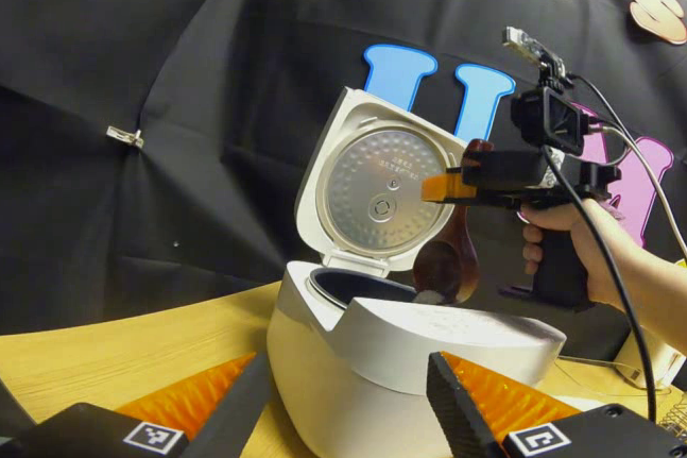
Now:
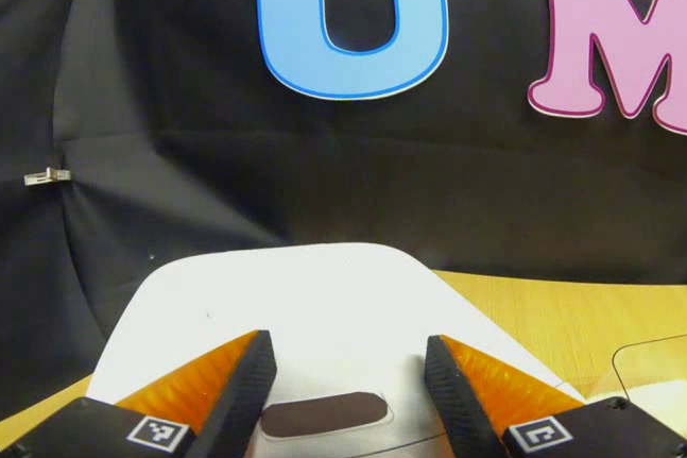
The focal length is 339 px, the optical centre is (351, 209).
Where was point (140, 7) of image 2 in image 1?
[264, 40]
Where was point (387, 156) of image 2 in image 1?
hidden
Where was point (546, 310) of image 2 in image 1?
hidden
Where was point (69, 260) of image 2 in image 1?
[102, 217]
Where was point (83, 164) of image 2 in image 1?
[155, 142]
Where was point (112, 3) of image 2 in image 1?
[238, 22]
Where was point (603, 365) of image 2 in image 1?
hidden
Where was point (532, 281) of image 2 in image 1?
hidden
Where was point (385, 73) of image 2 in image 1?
hidden
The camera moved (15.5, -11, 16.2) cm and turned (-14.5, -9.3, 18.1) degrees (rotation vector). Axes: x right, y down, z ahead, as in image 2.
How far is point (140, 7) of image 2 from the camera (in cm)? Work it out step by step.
Same point in image 1: (264, 40)
Lens distortion: too large to triangulate
Depth ≈ 47.5 cm
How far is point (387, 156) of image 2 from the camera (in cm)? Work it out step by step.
Same point in image 1: hidden, so can't triangulate
Depth ≈ 50.1 cm
